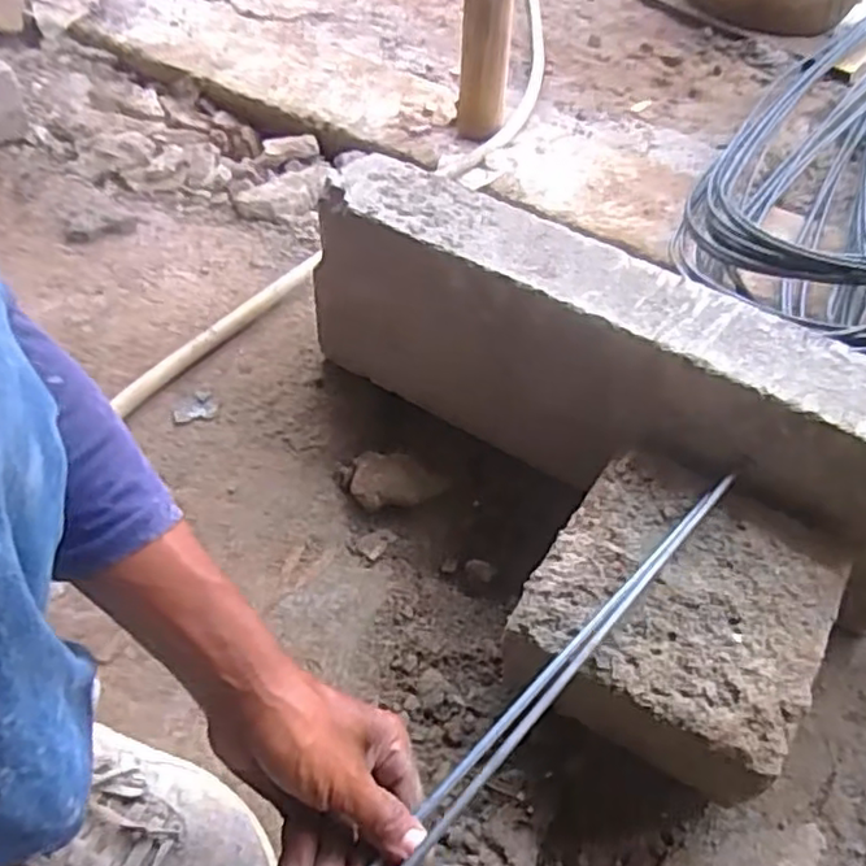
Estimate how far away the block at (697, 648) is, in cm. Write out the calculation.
Opposite edges: (536, 566), (811, 704)
True size ~ 23.7 cm
Size in the image = sqrt((811 - 536)**2 + (704 - 566)**2) = 308 px
Focal length ~ 770 px
Depth = focal length * true size / size in the image = 770 * 23.7 / 308 = 59.2 cm
